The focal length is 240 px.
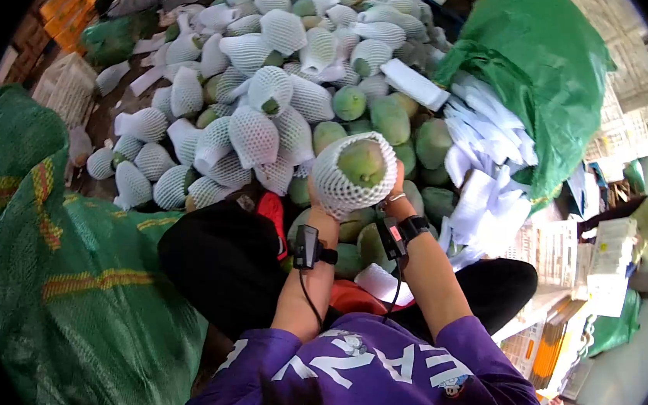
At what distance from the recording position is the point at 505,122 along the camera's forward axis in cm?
48.7

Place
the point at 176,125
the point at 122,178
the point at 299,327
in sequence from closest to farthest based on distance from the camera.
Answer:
1. the point at 299,327
2. the point at 122,178
3. the point at 176,125

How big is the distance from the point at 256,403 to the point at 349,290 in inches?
20.13

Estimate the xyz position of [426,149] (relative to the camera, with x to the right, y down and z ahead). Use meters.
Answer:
(0.303, -0.159, 0.649)

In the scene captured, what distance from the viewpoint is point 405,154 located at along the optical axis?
2.228 feet

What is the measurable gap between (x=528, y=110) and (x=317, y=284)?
707 millimetres

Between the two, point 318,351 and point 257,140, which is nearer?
point 318,351

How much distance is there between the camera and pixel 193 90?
25.46 inches

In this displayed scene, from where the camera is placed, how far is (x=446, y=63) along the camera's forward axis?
1.789 ft

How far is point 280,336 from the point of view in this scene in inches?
10.92

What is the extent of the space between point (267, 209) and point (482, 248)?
2.273 feet

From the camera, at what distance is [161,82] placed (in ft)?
2.481

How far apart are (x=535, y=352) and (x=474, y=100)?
1.085 meters

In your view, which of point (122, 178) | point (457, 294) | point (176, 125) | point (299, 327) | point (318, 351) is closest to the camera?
point (318, 351)

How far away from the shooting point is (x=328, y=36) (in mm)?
601

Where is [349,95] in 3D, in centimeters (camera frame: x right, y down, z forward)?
(7.0, -29.8, 60.8)

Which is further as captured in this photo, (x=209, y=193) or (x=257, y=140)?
(x=209, y=193)

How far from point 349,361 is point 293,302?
162 millimetres

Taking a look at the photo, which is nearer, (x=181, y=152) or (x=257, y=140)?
(x=257, y=140)

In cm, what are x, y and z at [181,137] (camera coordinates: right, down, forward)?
(-46.1, -21.2, 64.7)

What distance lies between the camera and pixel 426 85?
60.6 centimetres

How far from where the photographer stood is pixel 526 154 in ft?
1.574

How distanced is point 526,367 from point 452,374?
1.052 metres
